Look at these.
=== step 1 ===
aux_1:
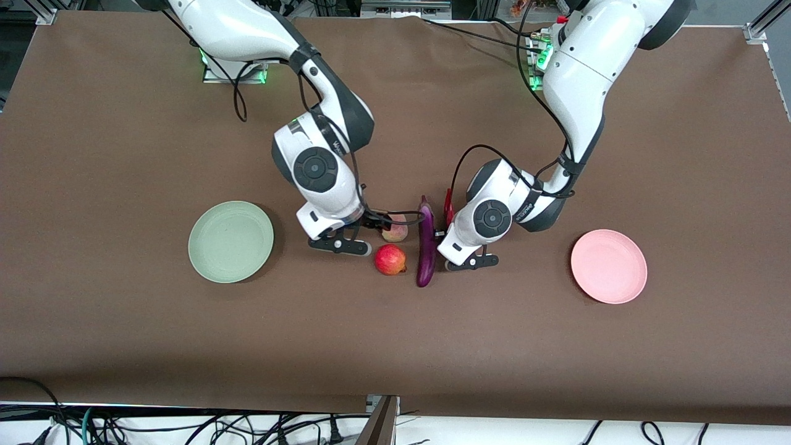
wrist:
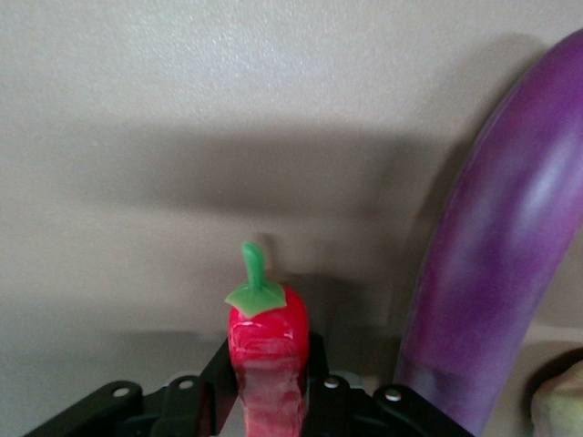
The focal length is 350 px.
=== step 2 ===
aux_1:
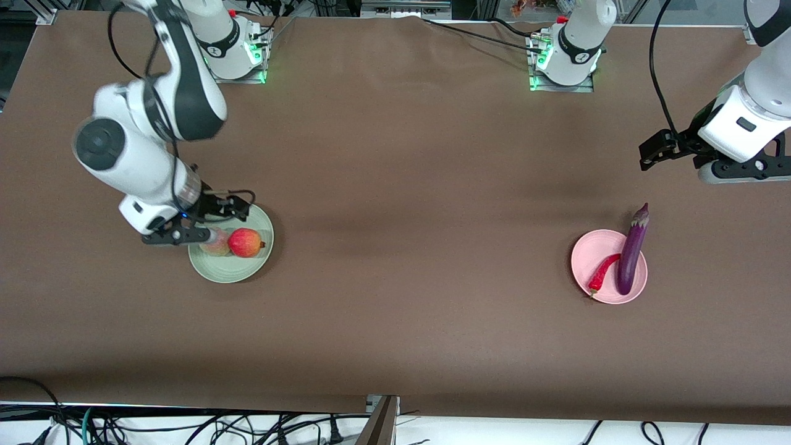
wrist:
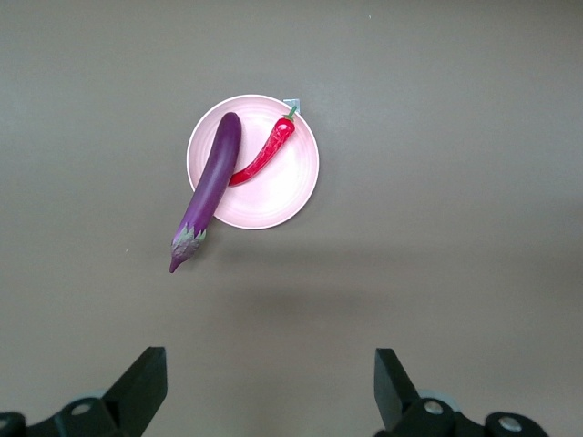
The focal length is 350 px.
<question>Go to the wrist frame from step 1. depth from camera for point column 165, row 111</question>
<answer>4.7 inches</answer>
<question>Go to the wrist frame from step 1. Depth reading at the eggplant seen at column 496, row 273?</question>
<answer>4.3 inches</answer>
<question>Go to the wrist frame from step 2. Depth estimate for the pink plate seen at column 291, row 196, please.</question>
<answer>21.2 inches</answer>
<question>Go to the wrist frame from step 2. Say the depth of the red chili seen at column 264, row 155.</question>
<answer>20.4 inches</answer>
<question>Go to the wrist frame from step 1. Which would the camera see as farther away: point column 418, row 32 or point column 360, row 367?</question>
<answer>point column 360, row 367</answer>
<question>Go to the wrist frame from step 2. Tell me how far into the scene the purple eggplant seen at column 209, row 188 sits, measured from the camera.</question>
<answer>19.4 inches</answer>
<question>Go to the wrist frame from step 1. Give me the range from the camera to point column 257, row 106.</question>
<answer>4.8 inches</answer>
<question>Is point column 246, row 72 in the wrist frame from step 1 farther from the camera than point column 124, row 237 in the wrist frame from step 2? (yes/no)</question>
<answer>no</answer>
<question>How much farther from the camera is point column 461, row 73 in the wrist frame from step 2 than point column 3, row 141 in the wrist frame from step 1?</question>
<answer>15.5 inches</answer>
